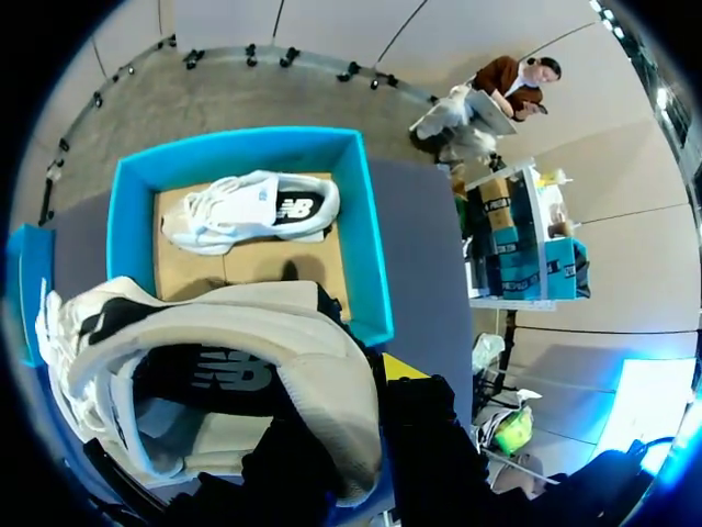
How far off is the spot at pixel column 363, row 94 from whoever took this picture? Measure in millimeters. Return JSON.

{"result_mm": 1364}

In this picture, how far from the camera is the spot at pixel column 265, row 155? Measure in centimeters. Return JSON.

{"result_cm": 29.8}

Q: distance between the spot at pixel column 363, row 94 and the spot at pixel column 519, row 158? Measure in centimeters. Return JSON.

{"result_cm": 149.0}

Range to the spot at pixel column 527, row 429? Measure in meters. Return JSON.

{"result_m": 1.017}

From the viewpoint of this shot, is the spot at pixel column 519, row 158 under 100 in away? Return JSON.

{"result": true}

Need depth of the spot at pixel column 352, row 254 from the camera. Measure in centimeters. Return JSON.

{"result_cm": 36.8}

